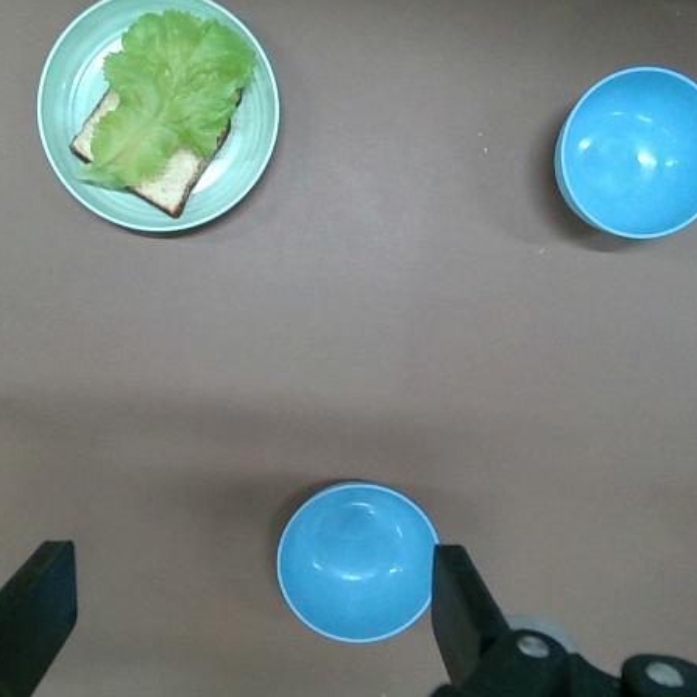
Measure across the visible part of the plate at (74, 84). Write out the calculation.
True size ~ 19.6 cm
Edge pixels: (38, 109), (278, 109)
Size in the image = 278 - 38 = 240 px
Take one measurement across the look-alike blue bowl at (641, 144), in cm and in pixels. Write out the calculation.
True size ~ 13.2 cm
Edge pixels: (641, 67), (641, 237)
Size in the image = 237 - 67 = 170 px
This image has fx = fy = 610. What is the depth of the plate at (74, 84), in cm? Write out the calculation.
Distance from the camera = focal length * true size / size in the image = 610 * 19.6 / 240 = 49.8 cm
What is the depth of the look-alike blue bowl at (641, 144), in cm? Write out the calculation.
Distance from the camera = focal length * true size / size in the image = 610 * 13.2 / 170 = 47.4 cm
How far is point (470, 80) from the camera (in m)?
0.513
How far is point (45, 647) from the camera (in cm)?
13.2
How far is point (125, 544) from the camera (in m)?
0.542
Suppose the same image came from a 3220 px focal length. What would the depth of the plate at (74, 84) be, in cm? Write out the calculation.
Distance from the camera = focal length * true size / size in the image = 3220 * 19.6 / 240 = 263.0 cm
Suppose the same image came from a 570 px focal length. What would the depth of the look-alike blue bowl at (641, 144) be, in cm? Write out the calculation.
Distance from the camera = focal length * true size / size in the image = 570 * 13.2 / 170 = 44.3 cm
